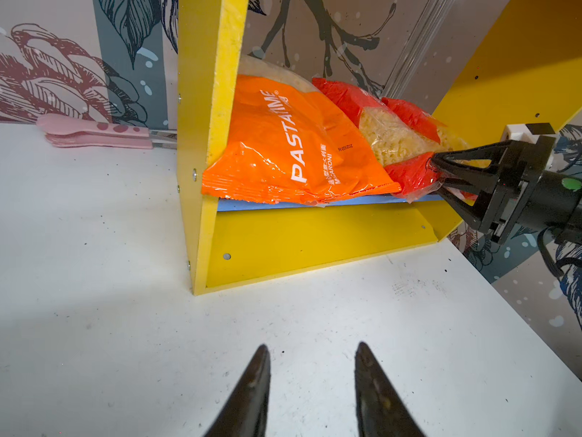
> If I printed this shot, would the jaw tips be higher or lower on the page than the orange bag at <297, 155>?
lower
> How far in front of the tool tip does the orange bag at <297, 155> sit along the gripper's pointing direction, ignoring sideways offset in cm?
roughly 14.3cm
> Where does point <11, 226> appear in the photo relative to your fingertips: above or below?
above
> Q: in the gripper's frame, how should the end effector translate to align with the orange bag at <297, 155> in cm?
left by 0.9cm, up by 3.6cm
